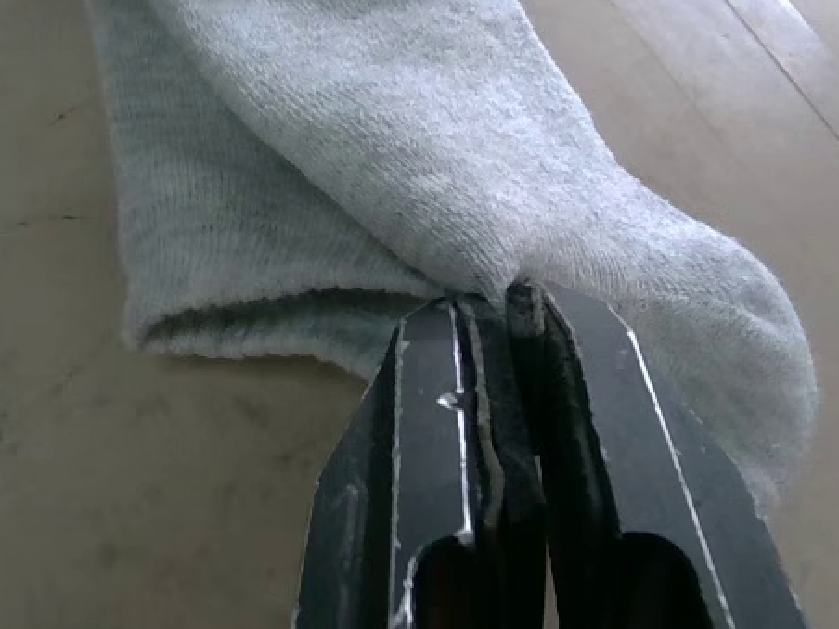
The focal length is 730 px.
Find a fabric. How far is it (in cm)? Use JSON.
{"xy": [351, 134], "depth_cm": 10.4}
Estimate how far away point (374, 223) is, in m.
0.100
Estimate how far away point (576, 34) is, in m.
0.185
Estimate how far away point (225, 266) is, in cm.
10.7
